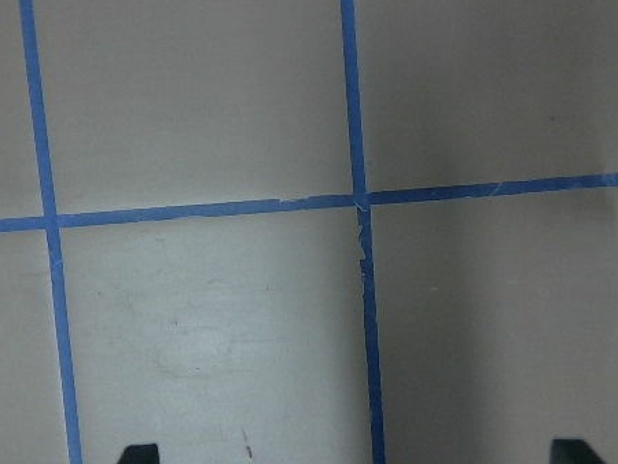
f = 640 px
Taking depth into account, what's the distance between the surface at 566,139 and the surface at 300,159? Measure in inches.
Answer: Approximately 8.1 in
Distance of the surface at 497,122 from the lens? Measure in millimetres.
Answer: Approximately 490 mm
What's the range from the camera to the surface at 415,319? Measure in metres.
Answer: Approximately 0.504 m
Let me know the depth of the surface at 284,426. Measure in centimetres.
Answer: Approximately 51.1 cm
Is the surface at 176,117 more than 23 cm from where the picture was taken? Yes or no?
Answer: Yes
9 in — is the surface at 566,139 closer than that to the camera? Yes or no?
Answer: No
